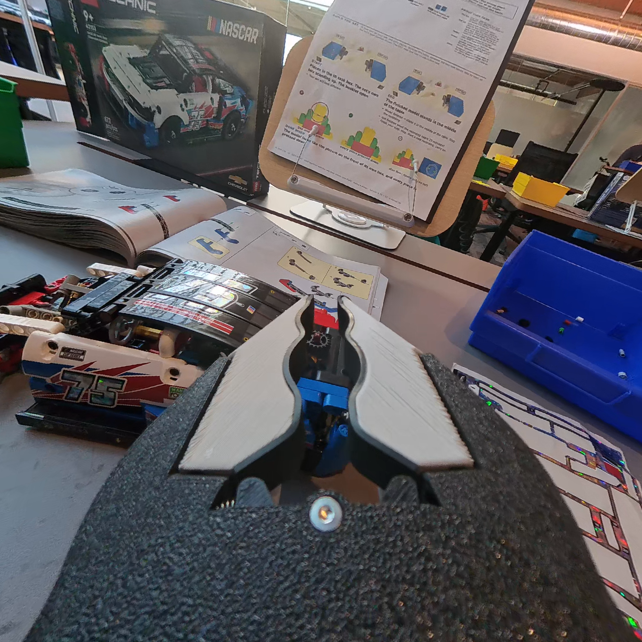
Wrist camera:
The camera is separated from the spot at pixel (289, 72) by 18.7 inches.
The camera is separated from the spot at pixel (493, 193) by 59.9 inches.
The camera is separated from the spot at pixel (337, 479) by 7.1 inches.
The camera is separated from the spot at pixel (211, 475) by 2.4 inches.
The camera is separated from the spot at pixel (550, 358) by 10.9 inches.
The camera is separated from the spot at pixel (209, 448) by 2.6 inches.
